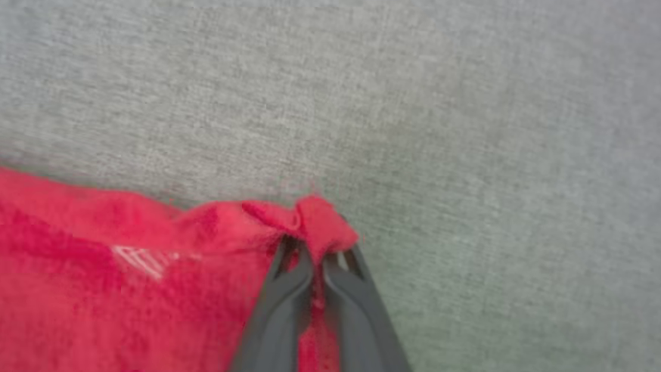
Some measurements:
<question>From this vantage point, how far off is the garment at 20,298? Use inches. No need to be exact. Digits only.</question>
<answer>4</answer>
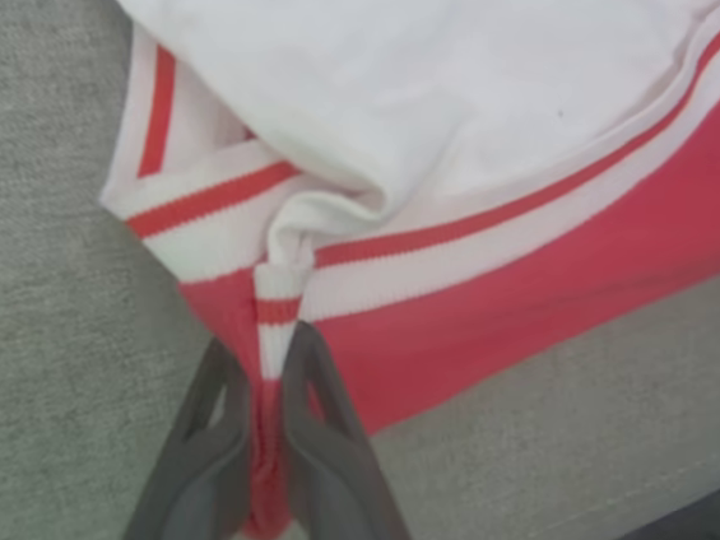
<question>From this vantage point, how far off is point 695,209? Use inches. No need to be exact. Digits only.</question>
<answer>7</answer>
